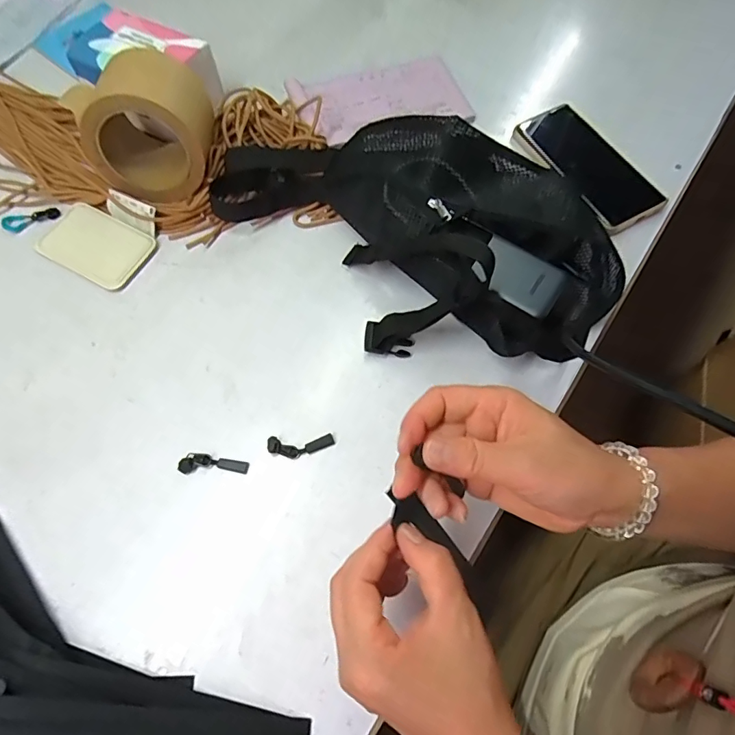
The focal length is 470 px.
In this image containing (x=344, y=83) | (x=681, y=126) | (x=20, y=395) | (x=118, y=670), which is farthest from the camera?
(x=681, y=126)

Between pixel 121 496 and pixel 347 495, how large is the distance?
178 mm

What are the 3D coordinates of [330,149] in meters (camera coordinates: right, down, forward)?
(-0.037, -0.219, 0.483)

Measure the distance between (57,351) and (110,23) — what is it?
1.153ft

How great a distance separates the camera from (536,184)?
0.459 m

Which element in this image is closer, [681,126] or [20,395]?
[20,395]

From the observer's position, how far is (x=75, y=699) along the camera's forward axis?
275 millimetres

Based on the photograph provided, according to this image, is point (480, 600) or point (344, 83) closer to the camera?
point (480, 600)

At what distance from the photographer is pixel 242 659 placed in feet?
1.047

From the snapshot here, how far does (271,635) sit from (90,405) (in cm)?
24.0

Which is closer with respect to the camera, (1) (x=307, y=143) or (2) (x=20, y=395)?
(2) (x=20, y=395)

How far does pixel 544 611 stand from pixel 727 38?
3.892 ft

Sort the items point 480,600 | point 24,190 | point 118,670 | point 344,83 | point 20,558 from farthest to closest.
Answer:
point 344,83 → point 24,190 → point 480,600 → point 20,558 → point 118,670

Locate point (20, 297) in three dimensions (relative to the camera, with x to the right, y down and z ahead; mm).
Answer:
(-322, -65, 432)

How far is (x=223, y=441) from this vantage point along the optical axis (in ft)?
1.258

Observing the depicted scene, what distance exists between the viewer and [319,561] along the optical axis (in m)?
0.349

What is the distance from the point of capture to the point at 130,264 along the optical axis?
448mm

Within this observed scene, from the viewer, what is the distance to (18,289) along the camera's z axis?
17.10 inches

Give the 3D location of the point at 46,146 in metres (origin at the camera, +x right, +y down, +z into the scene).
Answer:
(-0.341, -0.234, 0.502)

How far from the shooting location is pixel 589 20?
42.21 inches

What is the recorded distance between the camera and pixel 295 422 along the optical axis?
1.284 feet

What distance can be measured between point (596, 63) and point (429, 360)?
1177 millimetres

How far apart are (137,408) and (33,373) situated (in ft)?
0.334
